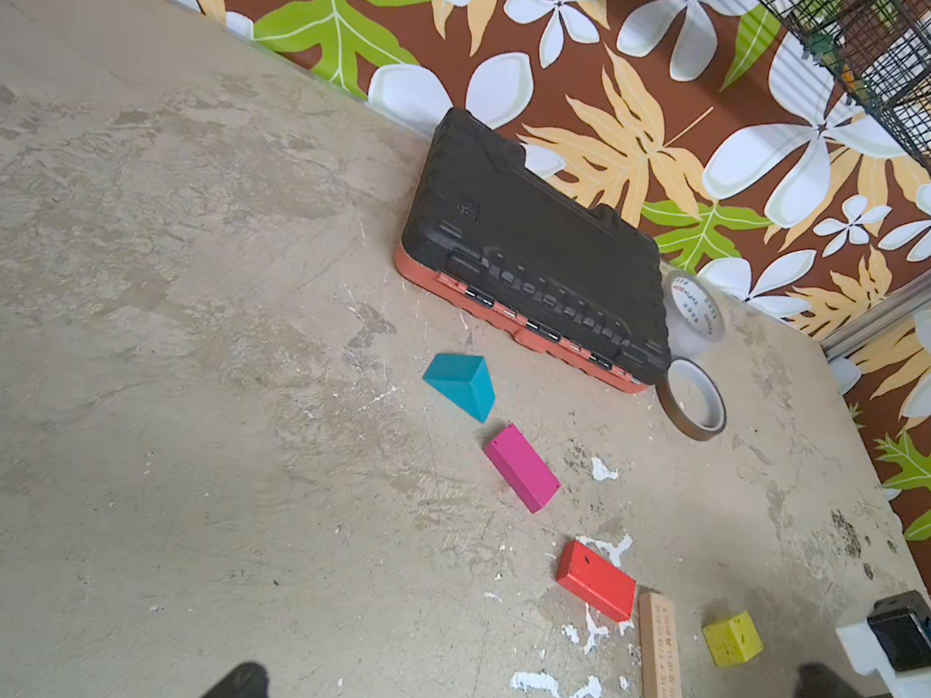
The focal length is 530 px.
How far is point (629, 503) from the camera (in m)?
0.464
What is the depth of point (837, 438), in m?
0.765
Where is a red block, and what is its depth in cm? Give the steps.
Location: (594, 581)
Edges: (561, 559), (633, 604)
Apparent span = √((633 - 561)² + (604 - 559)²) = 85 px
True span ≈ 6.5 cm
Distance = focal length × true span / apparent span = 530 × 6.5 / 85 = 40.5 cm
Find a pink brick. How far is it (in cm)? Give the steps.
Location: (521, 465)
Edges: (497, 435), (548, 501)
Apparent span = √((548 - 497)² + (501 - 435)²) = 83 px
True span ≈ 6.0 cm
Distance = focal length × true span / apparent span = 530 × 6.0 / 83 = 38.3 cm
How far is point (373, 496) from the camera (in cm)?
33.9
